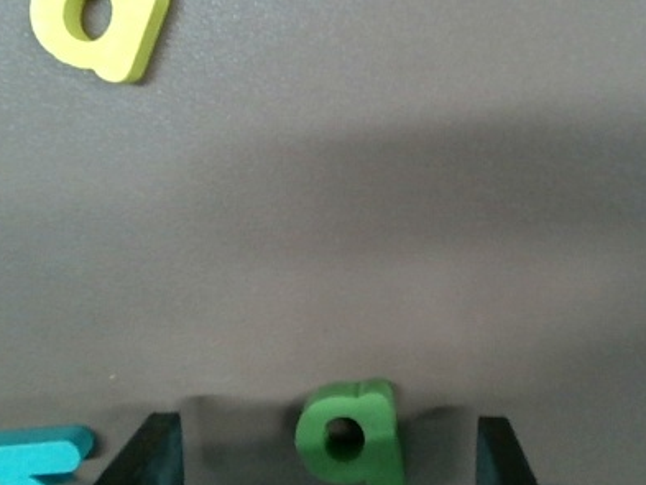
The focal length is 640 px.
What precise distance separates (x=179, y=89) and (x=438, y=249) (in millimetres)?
71

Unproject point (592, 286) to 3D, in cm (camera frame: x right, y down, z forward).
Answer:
(6.5, 1.1, 14.9)

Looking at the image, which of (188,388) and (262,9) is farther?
(188,388)

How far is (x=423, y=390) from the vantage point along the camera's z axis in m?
0.159

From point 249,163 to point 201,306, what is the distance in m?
0.037

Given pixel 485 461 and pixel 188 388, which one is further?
pixel 188 388

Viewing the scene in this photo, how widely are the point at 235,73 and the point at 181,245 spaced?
0.043 metres

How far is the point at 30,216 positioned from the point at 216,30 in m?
0.064

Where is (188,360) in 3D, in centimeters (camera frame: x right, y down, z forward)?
(-3.3, 2.9, 16.3)

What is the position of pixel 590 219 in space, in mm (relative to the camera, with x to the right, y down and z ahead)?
(63, -5, 145)

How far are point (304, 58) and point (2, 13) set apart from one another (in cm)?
7.0

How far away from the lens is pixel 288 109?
146 millimetres

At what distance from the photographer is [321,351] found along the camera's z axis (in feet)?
0.522

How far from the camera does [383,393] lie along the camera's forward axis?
15.5 centimetres

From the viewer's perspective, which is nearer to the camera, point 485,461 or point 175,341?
point 485,461

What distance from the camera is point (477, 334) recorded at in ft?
0.506

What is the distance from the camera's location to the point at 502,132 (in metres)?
0.143

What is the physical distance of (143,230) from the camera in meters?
0.156

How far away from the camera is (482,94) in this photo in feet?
0.463

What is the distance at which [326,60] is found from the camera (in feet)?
0.469

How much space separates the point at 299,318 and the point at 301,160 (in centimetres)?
3.9
